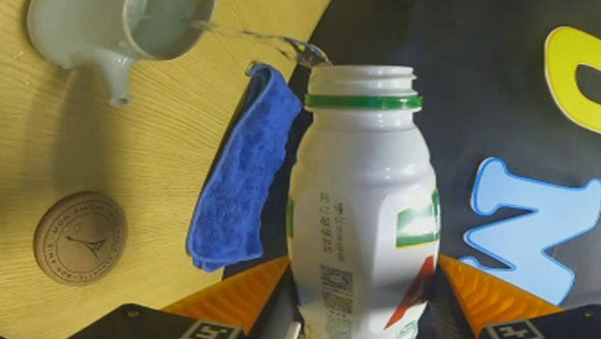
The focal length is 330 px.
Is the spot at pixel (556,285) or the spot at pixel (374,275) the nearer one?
the spot at pixel (374,275)
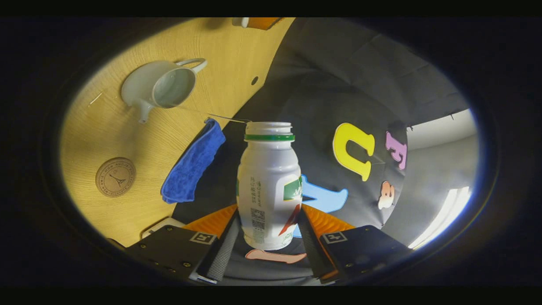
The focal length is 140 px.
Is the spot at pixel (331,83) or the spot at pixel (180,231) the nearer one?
the spot at pixel (180,231)
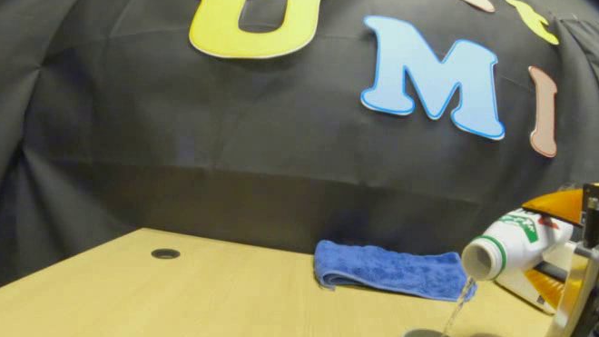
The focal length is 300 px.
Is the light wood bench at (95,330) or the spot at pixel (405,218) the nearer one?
the light wood bench at (95,330)
